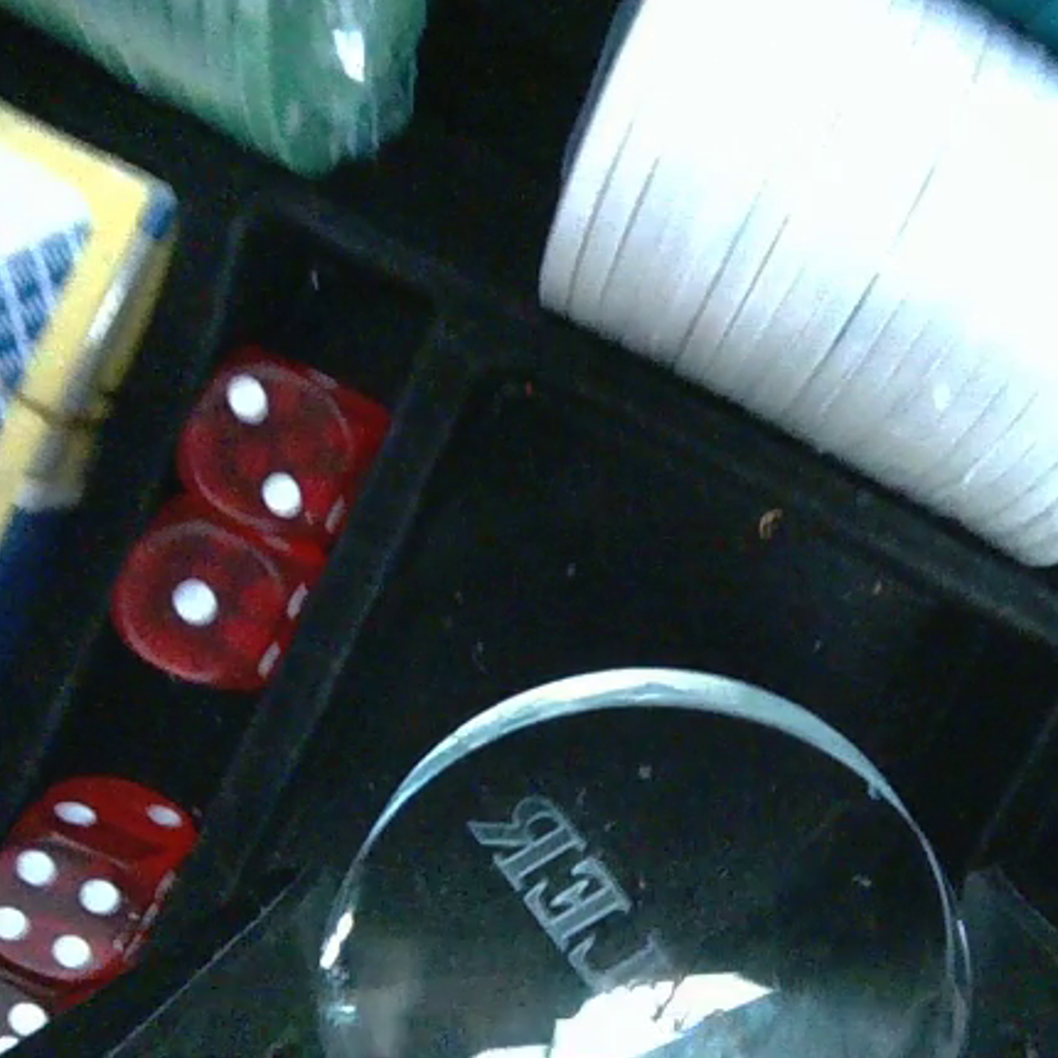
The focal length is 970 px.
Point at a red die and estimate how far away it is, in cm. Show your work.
Position in the image: (279, 441)
Opposite edges: (198, 406), (359, 487)
Apparent size = sqrt((359 - 198)**2 + (487 - 406)**2) = 180 px
Actual size ~ 1.7 cm
Distance from the camera = focal length * actual size / apparent size = 970 * 1.7 / 180 = 9.2 cm
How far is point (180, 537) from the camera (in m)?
0.094
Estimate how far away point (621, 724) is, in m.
0.089
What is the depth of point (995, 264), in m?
0.073
